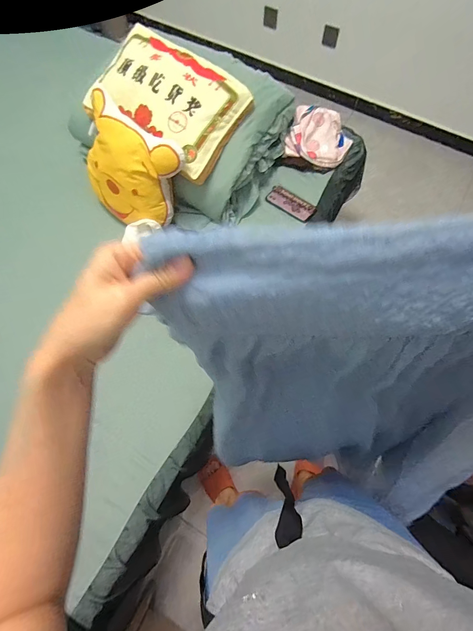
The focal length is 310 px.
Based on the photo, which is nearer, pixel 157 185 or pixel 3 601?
pixel 3 601

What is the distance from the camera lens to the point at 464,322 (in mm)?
247

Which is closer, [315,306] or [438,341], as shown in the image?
[315,306]

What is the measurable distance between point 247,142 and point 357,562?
3.254 ft

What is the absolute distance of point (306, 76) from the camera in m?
2.180

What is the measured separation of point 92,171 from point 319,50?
1960mm

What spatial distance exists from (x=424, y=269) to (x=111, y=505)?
83.8 centimetres

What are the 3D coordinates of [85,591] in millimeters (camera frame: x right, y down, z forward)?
(-331, 605, 688)

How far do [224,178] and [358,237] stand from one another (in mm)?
814

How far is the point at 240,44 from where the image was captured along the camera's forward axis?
2.209 metres

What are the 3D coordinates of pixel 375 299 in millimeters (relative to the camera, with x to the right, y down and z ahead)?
(107, -13, 240)

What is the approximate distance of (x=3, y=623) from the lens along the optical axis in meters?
0.215

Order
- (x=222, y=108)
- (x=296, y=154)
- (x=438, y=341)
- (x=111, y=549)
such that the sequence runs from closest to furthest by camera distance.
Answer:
(x=438, y=341), (x=111, y=549), (x=222, y=108), (x=296, y=154)

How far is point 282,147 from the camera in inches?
42.75

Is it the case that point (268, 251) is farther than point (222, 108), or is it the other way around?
point (222, 108)

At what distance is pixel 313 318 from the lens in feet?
0.884

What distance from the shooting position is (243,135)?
935mm

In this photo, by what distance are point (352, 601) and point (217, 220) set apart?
95.1 centimetres

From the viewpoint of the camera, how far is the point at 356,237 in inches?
8.42

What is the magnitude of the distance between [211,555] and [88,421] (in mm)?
400

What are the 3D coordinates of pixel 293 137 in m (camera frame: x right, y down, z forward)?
(0.198, -0.615, 1.082)

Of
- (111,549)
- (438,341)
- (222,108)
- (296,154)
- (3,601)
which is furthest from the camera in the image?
(296,154)

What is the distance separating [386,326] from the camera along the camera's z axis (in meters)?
0.263
